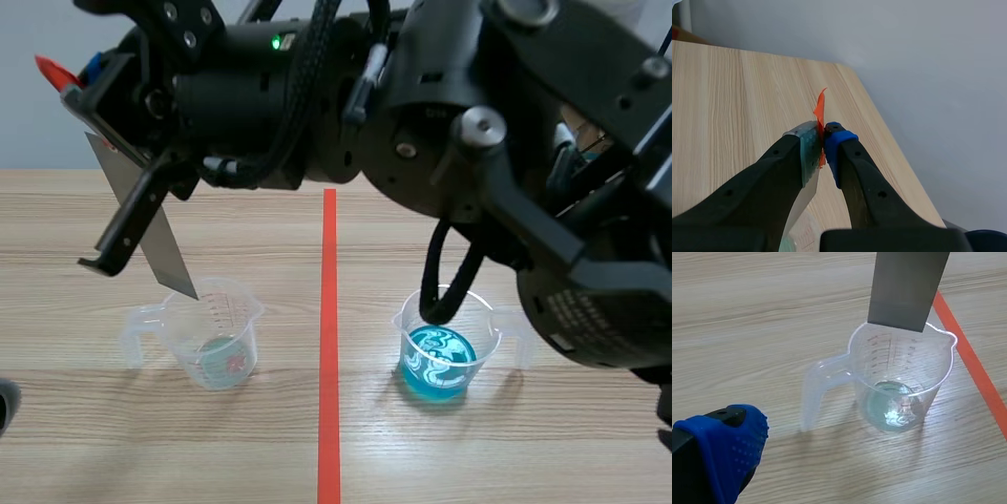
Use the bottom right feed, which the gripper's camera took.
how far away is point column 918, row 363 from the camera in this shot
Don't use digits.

Thirty-seven centimetres

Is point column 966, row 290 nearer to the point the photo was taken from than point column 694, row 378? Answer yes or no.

No

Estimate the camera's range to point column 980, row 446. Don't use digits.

Thirty-six centimetres

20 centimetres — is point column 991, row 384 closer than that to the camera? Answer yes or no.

No

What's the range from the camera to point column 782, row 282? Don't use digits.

Fifty centimetres

